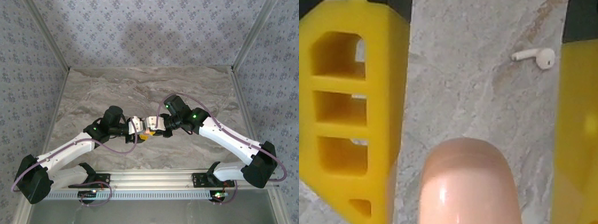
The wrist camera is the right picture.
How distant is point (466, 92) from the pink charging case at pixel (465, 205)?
245 mm
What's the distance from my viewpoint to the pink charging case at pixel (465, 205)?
83 mm
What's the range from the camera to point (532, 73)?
340 mm
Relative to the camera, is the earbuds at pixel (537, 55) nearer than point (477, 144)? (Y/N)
N
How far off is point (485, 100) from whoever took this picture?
326 mm
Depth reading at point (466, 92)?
325 mm
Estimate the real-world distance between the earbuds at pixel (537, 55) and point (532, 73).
16 mm
